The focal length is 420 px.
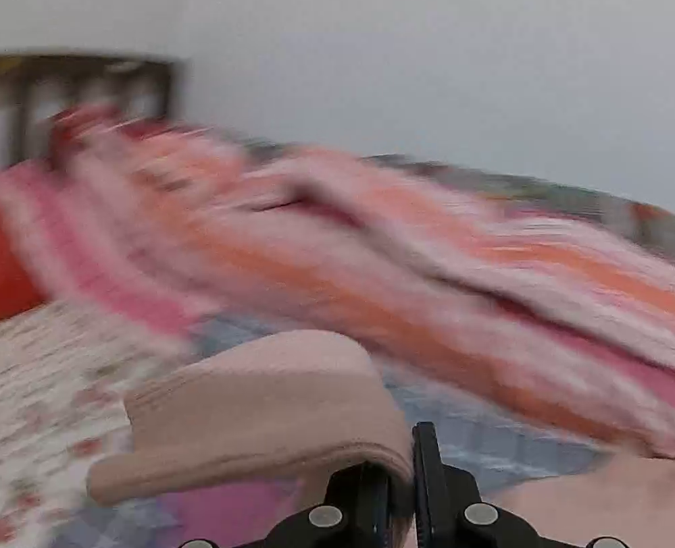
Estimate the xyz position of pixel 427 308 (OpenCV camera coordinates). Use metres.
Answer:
(0.082, 0.031, 0.374)

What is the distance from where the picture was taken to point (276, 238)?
0.435 meters

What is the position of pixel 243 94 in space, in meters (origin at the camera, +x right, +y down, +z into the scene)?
(-0.204, -0.379, 0.804)

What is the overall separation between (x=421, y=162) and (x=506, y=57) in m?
0.228

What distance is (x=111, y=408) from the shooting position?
30.9 centimetres

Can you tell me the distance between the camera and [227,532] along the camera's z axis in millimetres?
224

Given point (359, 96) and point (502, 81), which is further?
point (359, 96)

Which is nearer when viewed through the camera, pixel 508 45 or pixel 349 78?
pixel 508 45

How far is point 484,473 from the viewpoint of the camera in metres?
0.291

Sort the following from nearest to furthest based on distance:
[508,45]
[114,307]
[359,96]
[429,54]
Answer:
[114,307]
[508,45]
[429,54]
[359,96]

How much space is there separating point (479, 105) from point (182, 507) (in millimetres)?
631

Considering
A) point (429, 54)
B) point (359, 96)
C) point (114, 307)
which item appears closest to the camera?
point (114, 307)

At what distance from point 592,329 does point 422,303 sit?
0.521 feet

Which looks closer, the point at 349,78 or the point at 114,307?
the point at 114,307

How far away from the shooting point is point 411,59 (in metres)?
0.627

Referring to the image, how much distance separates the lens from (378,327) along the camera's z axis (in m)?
0.388

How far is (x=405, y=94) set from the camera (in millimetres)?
644

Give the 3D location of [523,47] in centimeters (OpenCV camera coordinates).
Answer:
(26.8, -36.3, 53.1)

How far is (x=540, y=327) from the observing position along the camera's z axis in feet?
1.134

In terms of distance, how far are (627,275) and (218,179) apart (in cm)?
49.6

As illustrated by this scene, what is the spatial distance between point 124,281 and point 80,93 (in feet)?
1.632

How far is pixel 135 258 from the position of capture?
1.583 ft

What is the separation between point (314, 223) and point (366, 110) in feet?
1.134
